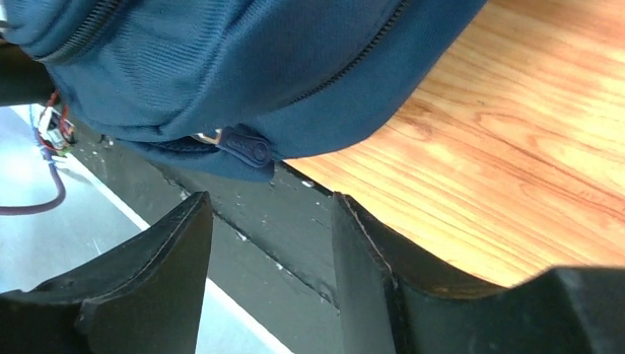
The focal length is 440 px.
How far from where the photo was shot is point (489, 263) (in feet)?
0.72

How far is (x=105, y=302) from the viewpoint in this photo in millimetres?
59

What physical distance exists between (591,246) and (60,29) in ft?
0.70

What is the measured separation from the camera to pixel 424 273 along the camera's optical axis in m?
0.08

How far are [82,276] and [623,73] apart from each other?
198 mm

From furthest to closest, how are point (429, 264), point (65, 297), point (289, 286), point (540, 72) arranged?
point (289, 286), point (540, 72), point (429, 264), point (65, 297)

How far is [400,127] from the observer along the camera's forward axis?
0.23m

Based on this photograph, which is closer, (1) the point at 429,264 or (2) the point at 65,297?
(2) the point at 65,297

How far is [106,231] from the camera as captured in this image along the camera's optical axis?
0.41 m

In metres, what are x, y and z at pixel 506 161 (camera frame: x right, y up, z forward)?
(0.088, 0.007, 0.206)

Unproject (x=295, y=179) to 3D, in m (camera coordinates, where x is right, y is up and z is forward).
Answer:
(-0.011, -0.001, 0.272)

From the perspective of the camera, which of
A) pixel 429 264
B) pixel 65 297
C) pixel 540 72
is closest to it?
pixel 65 297

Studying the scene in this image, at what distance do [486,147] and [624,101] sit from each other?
5.3 centimetres

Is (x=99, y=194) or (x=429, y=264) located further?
(x=99, y=194)

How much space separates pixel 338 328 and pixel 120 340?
0.740 ft

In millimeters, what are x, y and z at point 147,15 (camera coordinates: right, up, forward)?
(-42, 42, 106)

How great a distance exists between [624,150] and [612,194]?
0.02 metres

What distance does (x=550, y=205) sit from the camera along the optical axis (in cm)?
20.0

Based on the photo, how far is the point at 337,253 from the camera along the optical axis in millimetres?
138

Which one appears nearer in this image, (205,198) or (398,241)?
(398,241)

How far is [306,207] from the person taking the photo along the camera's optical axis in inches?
10.71

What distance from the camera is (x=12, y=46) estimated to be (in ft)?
1.11

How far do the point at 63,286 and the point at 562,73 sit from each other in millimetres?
195
